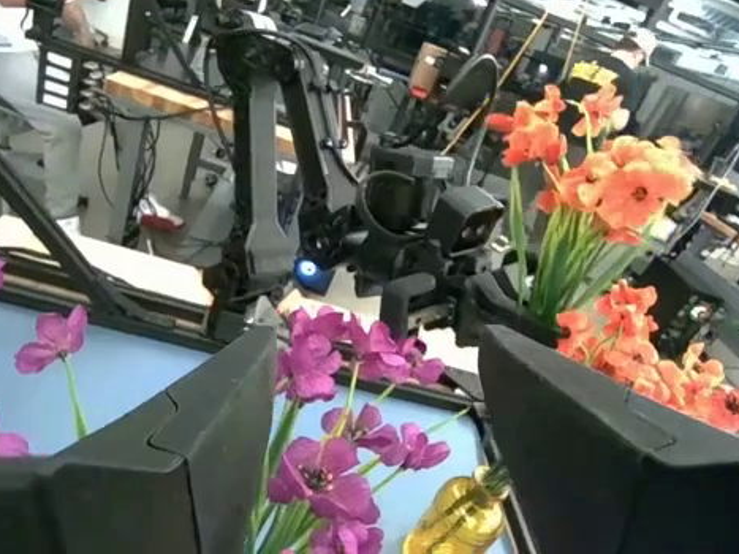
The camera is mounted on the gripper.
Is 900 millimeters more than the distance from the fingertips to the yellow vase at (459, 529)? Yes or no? yes
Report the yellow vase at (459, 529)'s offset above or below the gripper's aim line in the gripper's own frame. down: 322 millimeters
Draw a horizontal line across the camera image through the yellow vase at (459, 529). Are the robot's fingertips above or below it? above
